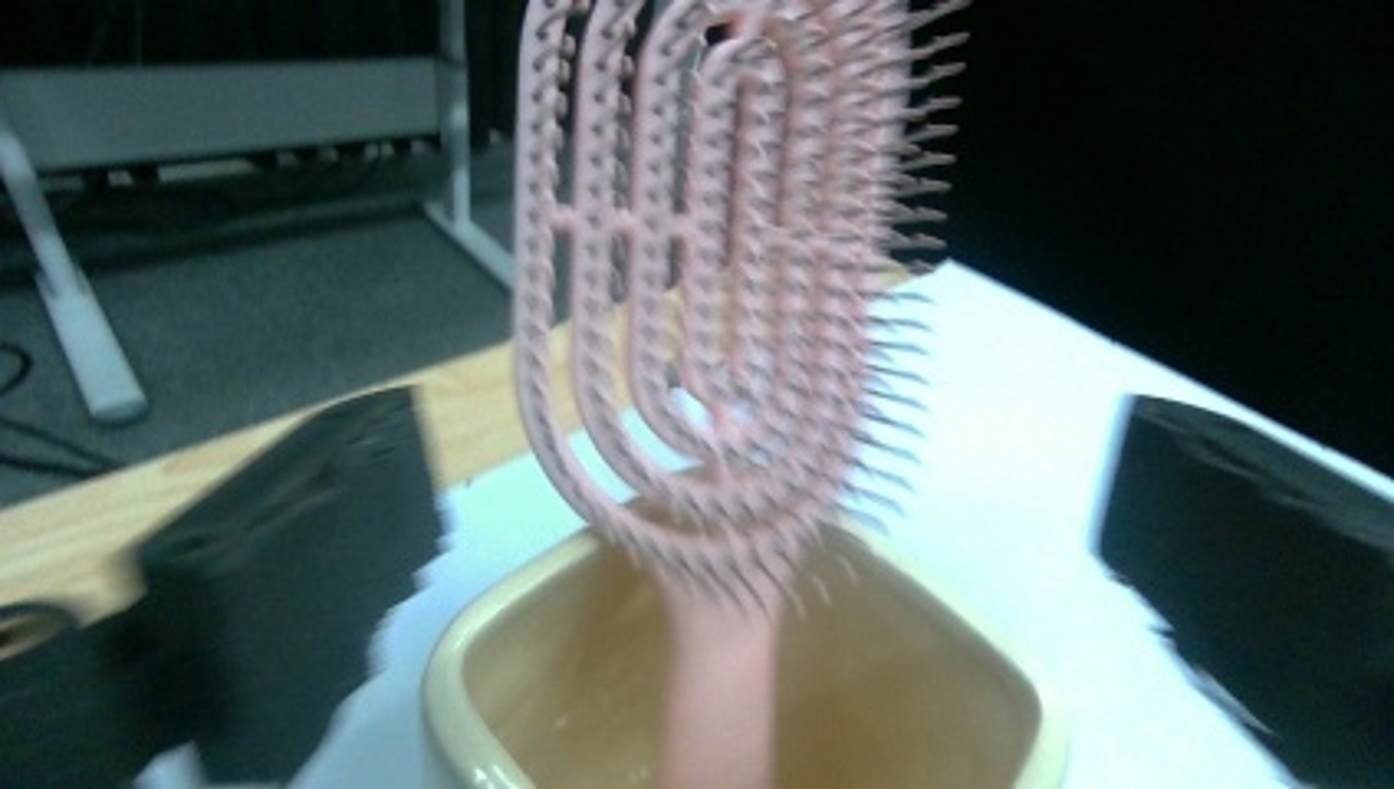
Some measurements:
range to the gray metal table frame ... 1.163 meters
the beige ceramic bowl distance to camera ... 0.136 meters
